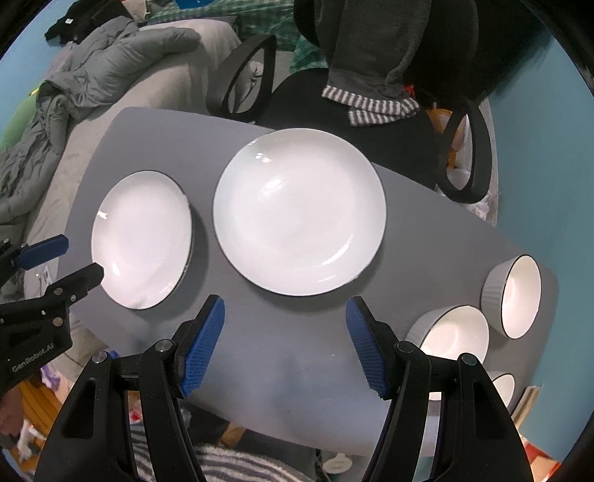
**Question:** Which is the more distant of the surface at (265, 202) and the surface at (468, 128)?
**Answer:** The surface at (468, 128)

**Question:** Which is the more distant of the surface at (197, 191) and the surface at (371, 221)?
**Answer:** The surface at (197, 191)

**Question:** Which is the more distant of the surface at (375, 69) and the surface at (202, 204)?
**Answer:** The surface at (375, 69)

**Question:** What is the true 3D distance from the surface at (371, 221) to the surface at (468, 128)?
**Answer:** Approximately 29 in

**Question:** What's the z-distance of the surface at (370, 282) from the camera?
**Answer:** Approximately 10 in

